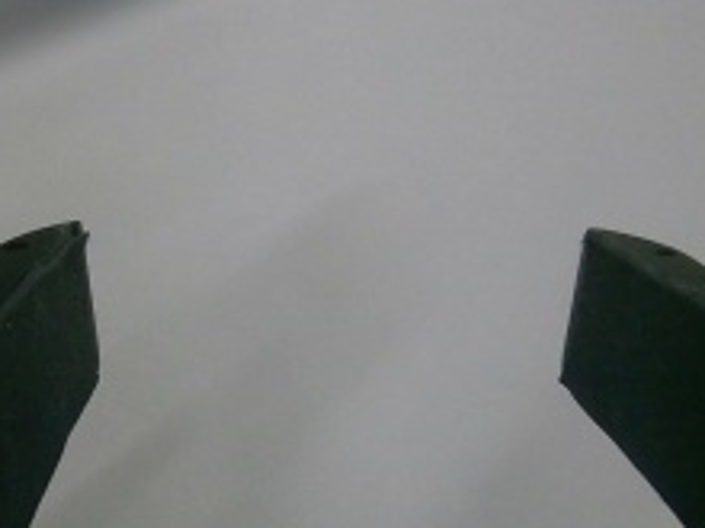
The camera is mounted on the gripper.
1. Looking at this photo, is the spot at pixel [392, 49] farther from the camera than the spot at pixel [402, 516]? Answer yes or no.
Yes
2. Give me the direct distance from the spot at pixel [347, 203] to the spot at pixel [331, 356]. Use centimetres.
Roughly 4.5 centimetres
3. Which is farther out, the spot at pixel [331, 356] or the spot at pixel [652, 94]?
The spot at pixel [652, 94]
4. Estimate depth: the spot at pixel [254, 222]. Use centimetres.
Roughly 18.1 centimetres
5. Is the spot at pixel [347, 203] further back in the scene than the spot at pixel [145, 296]? Answer yes or no.
Yes
6. Can you estimate how far the spot at pixel [652, 94] is from the spot at pixel [254, 222], in centimetres?
Roughly 15.1 centimetres
7. How far are the spot at pixel [145, 296] and the spot at pixel [402, 516] from each other, in centimetres?
Roughly 7.9 centimetres
